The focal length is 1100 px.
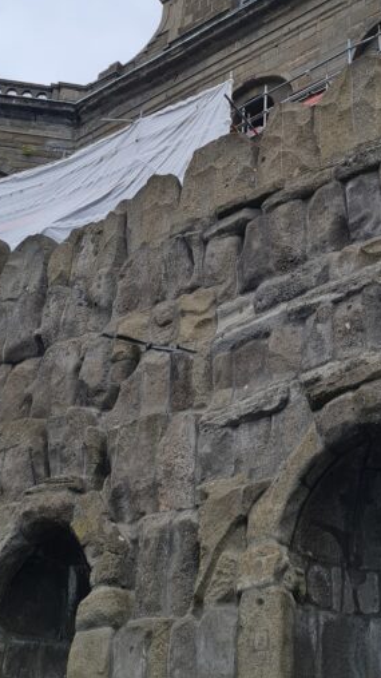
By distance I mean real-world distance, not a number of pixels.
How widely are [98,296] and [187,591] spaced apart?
2.34 metres

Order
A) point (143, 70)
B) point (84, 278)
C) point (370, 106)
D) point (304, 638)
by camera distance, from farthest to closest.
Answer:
point (143, 70)
point (84, 278)
point (370, 106)
point (304, 638)

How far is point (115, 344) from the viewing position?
6.88 m

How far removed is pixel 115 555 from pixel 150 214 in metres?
2.36

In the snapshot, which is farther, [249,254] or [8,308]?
[8,308]

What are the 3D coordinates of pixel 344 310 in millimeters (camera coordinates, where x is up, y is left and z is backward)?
(145, -792, -5689)

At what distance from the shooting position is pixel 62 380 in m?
7.13

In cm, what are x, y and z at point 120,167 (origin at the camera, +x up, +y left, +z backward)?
(168, 69, -1082)

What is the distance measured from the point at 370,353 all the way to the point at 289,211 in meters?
1.23

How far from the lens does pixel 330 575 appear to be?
5466 mm

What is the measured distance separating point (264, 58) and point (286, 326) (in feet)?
31.7

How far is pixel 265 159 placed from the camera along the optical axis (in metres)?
6.69

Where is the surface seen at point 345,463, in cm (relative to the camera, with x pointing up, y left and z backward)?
(-60, -76, -550)

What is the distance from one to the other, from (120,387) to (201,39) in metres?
10.4

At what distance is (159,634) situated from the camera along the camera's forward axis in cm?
567

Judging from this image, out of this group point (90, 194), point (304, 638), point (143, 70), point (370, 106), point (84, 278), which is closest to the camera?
point (304, 638)

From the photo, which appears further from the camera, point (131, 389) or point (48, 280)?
point (48, 280)

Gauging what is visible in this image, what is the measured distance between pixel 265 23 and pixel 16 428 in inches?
381

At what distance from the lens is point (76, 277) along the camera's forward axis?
765 centimetres

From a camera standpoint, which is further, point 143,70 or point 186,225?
point 143,70

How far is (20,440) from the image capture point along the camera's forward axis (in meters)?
7.09

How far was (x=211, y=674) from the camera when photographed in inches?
210

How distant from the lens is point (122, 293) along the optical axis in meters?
7.16
